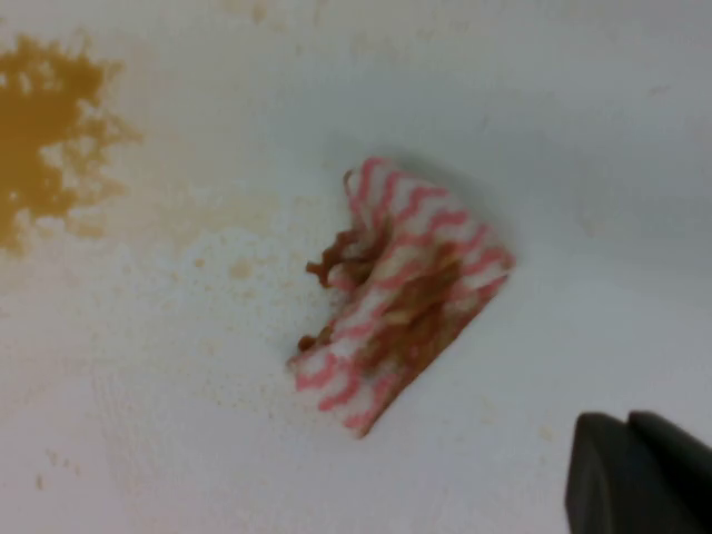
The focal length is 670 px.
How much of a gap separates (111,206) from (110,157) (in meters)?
0.03

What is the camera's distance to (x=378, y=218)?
313mm

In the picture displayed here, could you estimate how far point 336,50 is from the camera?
364mm

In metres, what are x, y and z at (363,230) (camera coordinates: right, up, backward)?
(0.008, 0.021, -0.323)

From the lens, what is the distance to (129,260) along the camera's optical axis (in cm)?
31.9

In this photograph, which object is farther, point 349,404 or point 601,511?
point 349,404

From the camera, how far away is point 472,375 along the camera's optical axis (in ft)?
0.98

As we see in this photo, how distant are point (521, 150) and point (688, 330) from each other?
115 millimetres

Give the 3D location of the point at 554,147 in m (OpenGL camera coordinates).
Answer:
(0.105, 0.064, -0.340)

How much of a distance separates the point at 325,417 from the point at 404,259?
0.08 m

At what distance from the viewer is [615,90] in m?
0.35

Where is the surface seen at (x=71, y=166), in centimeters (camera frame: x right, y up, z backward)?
(-13.7, 5.4, -33.8)

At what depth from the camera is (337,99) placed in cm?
35.3

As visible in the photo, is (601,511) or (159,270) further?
(159,270)

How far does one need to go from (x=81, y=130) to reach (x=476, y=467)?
0.25 metres

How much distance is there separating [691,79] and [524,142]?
97 mm

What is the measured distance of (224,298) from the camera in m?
0.31

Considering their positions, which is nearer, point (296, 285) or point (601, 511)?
point (601, 511)

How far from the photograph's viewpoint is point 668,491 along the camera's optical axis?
0.09m

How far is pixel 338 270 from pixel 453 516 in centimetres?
11.8

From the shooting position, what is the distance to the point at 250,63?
361mm
